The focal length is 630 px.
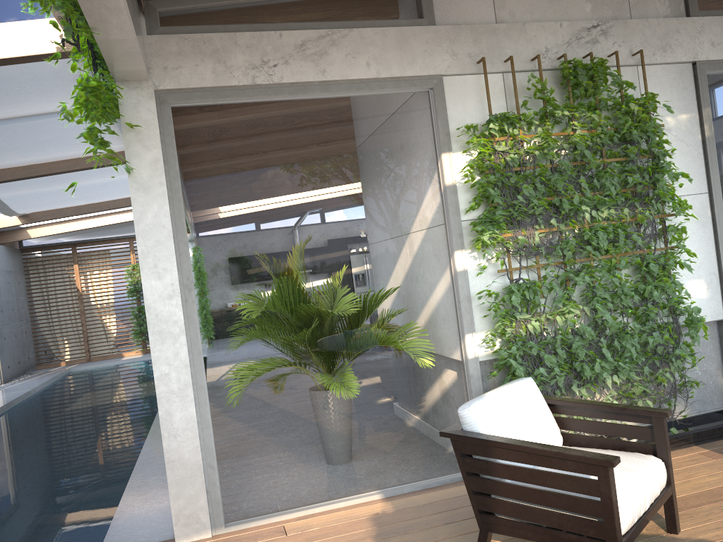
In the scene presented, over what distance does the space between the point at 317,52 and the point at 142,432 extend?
508 centimetres

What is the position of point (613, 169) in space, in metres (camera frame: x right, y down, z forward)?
(1.79, -0.72, 4.43)

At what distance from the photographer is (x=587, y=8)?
442cm

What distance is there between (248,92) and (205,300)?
1293mm

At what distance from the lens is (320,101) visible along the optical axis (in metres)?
3.97

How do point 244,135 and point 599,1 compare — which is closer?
point 244,135

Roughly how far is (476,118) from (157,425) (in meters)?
5.15

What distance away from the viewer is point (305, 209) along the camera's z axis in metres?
3.92

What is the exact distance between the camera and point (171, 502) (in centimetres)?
363

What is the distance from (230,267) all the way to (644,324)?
2863 mm

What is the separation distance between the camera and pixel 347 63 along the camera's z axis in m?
3.96

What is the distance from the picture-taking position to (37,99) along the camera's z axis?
5876 mm

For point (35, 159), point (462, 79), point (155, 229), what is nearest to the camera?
point (155, 229)

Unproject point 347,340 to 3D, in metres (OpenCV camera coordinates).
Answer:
(-0.09, 0.44, 3.96)

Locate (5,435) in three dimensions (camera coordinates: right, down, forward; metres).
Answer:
(-4.60, 2.12, 8.08)

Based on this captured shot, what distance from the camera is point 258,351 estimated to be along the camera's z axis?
383 cm

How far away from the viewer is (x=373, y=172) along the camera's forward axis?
13.2 feet

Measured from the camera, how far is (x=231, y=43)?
379 centimetres

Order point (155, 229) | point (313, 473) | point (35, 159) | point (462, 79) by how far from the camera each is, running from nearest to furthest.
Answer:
point (155, 229) < point (313, 473) < point (462, 79) < point (35, 159)

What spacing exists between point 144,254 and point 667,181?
11.9 ft

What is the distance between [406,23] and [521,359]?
2305mm

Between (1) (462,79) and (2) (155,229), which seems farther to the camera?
(1) (462,79)

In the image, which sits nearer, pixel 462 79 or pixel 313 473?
pixel 313 473
